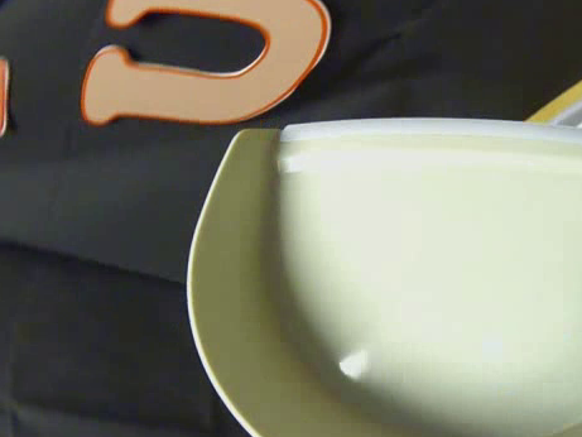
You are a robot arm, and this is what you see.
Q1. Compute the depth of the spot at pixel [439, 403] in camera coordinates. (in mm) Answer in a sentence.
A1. The camera is 114 mm from the spot at pixel [439, 403].

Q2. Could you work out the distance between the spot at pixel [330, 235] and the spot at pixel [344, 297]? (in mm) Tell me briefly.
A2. Around 27 mm.

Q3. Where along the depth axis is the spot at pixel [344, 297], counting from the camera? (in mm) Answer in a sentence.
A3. That's 144 mm.

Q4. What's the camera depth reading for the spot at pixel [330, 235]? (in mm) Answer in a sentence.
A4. It's 154 mm away.

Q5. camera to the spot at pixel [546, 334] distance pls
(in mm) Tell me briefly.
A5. Roughly 108 mm.

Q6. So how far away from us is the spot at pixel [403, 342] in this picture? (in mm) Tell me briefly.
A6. Around 130 mm.

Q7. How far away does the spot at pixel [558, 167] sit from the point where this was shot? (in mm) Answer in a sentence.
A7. It's about 121 mm away.

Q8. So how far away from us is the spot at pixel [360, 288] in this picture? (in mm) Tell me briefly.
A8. Maybe 143 mm.

